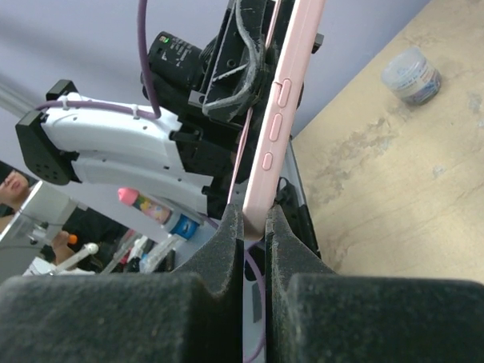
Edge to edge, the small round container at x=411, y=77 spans seven centimetres.
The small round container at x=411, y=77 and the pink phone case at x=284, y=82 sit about thirty-seven centimetres from each other.
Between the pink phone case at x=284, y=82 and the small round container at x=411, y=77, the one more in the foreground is the pink phone case.
